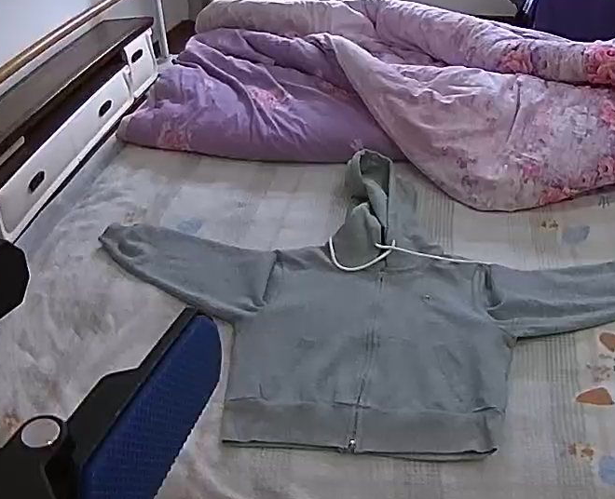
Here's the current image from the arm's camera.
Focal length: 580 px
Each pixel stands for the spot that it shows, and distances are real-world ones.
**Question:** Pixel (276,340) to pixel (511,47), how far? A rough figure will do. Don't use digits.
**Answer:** one hundred two centimetres

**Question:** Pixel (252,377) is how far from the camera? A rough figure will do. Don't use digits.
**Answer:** ninety-four centimetres

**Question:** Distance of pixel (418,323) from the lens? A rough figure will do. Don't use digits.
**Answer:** ninety-nine centimetres

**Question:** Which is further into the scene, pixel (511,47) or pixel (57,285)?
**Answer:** pixel (511,47)

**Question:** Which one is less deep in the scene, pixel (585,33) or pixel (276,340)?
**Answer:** pixel (276,340)

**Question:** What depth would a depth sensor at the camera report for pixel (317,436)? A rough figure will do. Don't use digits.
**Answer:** eighty-four centimetres

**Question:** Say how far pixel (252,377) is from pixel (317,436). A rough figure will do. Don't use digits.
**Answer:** sixteen centimetres

